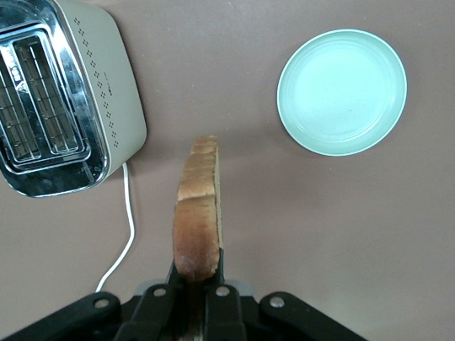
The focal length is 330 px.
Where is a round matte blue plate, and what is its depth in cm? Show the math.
Position in the image: (343, 86)
Opposite edges: (277, 92), (406, 92)
Apparent span = 406 − 277 = 129 px
Real span ≈ 20.0 cm
Distance from the camera = focal length × real span / apparent span = 330 × 20.0 / 129 = 51.2 cm
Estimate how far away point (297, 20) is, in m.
0.510
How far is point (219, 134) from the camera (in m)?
0.570
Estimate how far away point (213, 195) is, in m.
0.141
